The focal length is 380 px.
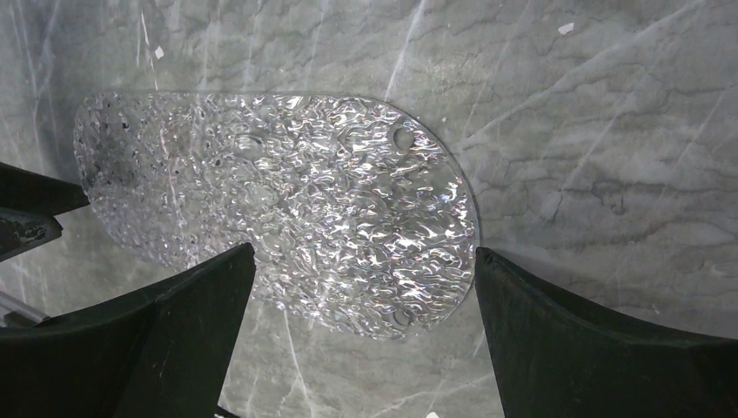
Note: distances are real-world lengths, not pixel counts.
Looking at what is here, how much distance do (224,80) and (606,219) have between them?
0.589 ft

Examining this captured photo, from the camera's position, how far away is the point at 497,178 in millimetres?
140

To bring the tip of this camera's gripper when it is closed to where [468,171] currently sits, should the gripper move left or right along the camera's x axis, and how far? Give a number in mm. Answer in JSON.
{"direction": "right", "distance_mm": 41}

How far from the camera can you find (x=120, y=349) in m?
0.073

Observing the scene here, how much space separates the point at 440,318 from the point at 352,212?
0.062 m

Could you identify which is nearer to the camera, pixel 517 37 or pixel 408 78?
pixel 517 37

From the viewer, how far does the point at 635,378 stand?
2.21 inches

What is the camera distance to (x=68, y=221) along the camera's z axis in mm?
322

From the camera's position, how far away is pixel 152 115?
224mm

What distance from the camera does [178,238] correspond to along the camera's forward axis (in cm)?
24.8

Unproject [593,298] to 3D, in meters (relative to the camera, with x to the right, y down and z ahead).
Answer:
(0.079, 0.033, 0.137)

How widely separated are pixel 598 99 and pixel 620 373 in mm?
90

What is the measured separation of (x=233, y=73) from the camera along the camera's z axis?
18.5 centimetres

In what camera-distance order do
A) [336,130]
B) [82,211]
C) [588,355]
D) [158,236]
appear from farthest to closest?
[82,211] > [158,236] > [336,130] > [588,355]

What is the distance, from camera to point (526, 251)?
0.470 feet

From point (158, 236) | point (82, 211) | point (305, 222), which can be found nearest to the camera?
point (305, 222)

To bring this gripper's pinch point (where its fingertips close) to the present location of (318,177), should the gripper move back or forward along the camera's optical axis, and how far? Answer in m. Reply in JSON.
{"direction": "forward", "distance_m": 0.030}

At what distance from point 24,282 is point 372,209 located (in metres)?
0.474

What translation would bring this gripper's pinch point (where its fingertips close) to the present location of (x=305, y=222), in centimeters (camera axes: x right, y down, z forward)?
(-3.0, -1.1, 4.2)

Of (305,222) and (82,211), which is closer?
(305,222)

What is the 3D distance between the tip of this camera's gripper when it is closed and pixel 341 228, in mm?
35

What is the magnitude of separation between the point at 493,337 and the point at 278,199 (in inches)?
4.88

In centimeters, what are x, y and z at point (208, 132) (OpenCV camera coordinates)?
(-9.2, -4.1, 20.6)

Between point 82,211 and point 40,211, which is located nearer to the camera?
point 40,211

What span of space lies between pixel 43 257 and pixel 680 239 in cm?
49.8

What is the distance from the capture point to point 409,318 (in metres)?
0.179

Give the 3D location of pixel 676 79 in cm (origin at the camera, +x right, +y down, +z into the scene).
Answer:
(8.7, -3.7, 10.8)
